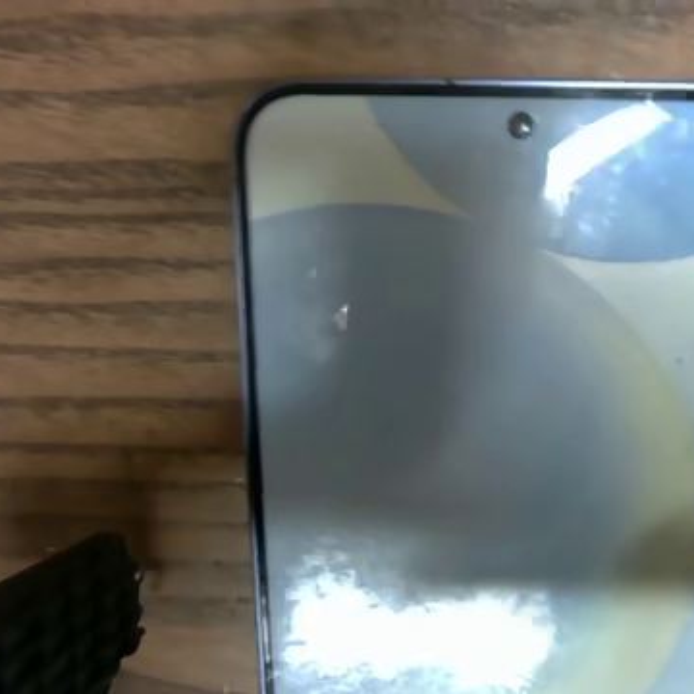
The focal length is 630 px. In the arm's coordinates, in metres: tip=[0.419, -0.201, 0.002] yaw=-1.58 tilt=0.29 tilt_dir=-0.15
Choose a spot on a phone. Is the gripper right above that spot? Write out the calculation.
Phone: pixel (519, 386)
Spot straight below the gripper: (435, 569)
Error right in the picture ≈ 0.012 m
Error up in the picture ≈ 0.029 m
Picture right, in the arm's axes = (cos(yaw), sin(yaw)) = (cos(-1.58), sin(-1.58)) = (-0.009, -1.000)
Picture up, in the arm's axes = (-sin(yaw), cos(yaw)) = (1.000, -0.009)
Move = error right × picture right + error up × picture up = 0.012 × (-0.009, -1.000) + 0.029 × (1.000, -0.009) = (0.029, -0.012) m
Goal = tip + move = (0.419, -0.201) + (0.029, -0.012) = (0.448, -0.213) m
Length of the move = √(0.029² + (-0.012)²) = 0.031 m
Lined up (within 0.02 m)? 0.031 ≥ 0.02, so no
